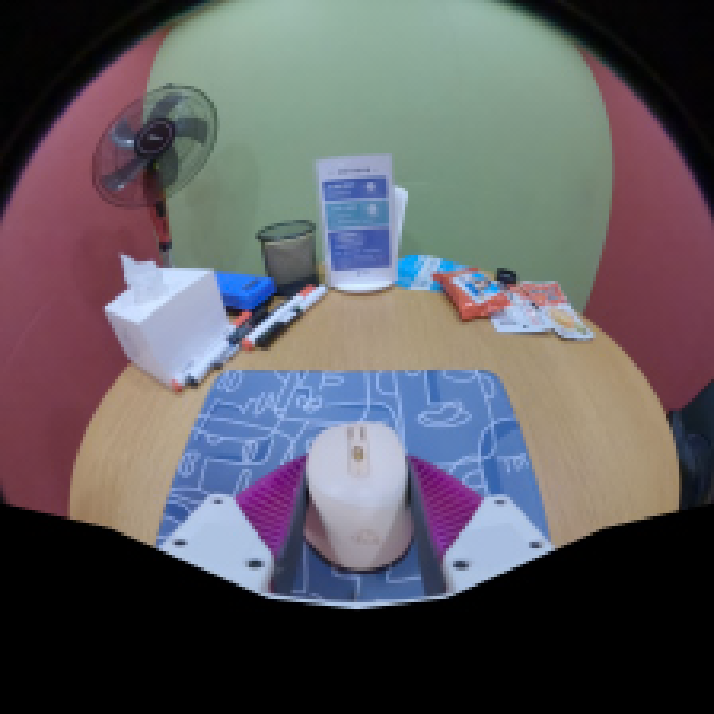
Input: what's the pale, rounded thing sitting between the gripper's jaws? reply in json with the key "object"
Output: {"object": "computer mouse"}
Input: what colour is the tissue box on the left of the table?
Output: the tissue box is white.
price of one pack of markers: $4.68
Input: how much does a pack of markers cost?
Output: $4.68 a pack
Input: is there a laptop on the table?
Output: no, there's no laptop on the table.
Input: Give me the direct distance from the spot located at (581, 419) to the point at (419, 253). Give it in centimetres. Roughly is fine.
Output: Straight-line distance, the spot located at (581, 419) to the point at (419, 253): 107 cm.
